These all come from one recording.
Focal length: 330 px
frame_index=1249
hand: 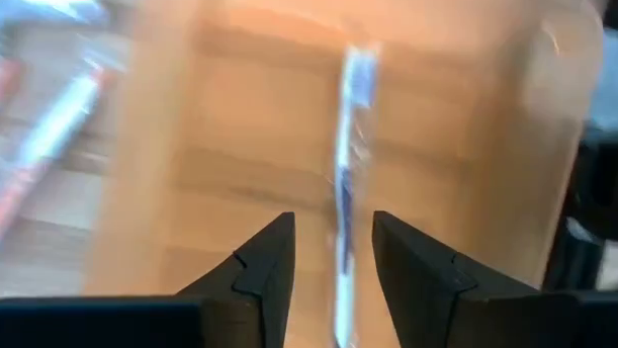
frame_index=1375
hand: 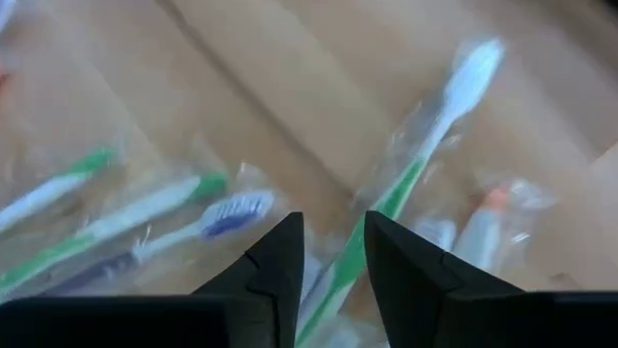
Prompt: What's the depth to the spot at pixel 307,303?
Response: Depth: 12.6 cm.

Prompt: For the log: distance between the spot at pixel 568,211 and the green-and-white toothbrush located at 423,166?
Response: Somewhere around 5.8 cm.

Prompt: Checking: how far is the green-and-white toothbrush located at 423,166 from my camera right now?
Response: I'd say 13.5 cm.

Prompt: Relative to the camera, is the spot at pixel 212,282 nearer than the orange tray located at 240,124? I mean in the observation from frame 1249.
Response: Yes

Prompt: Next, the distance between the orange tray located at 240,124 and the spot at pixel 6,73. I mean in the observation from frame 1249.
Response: My estimate is 12.9 cm.

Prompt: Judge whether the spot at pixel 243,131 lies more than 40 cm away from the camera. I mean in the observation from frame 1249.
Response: No

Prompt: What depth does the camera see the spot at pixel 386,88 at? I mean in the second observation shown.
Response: 14.4 cm or so.

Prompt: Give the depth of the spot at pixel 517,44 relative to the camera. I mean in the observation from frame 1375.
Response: About 13.9 cm.

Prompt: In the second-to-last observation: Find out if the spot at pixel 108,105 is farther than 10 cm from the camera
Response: Yes

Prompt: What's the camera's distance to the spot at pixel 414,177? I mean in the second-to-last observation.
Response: Estimated at 19.7 cm.

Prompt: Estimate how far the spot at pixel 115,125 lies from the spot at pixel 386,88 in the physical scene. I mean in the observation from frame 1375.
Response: About 12.8 cm apart.

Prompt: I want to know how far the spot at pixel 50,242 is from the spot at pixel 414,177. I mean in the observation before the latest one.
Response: I'd say 21.3 cm.

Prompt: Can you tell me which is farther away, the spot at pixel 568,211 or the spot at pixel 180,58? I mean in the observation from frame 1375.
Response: Looks like the spot at pixel 180,58.

